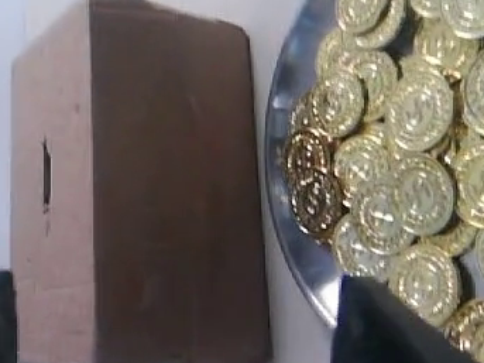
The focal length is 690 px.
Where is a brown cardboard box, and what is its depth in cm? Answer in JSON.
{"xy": [138, 264], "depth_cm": 34.9}
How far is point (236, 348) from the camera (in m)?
0.368
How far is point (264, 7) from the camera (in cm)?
41.1
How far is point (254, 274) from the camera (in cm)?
38.6
